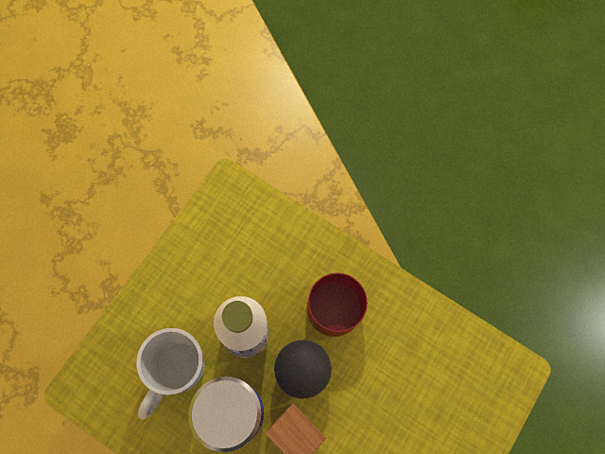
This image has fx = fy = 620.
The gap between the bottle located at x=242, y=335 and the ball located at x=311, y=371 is 2.0 cm.
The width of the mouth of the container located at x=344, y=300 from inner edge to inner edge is 6.6 cm.
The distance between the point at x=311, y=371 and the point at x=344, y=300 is 11.7 cm.
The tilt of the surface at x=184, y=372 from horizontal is 0°.
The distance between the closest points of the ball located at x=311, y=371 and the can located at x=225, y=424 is 2.5 cm.
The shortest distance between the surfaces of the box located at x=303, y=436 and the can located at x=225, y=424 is 0.8 cm.
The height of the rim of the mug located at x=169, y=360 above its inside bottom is 7.2 cm.
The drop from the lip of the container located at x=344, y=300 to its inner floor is 4.9 cm.
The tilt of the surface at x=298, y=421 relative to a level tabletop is 0°.
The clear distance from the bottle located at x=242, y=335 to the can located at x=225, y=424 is 2.8 cm.
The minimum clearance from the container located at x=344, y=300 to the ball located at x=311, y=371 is 1.7 cm.
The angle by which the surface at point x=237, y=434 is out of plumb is 90°.
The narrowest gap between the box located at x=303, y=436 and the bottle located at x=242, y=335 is 7.2 cm.
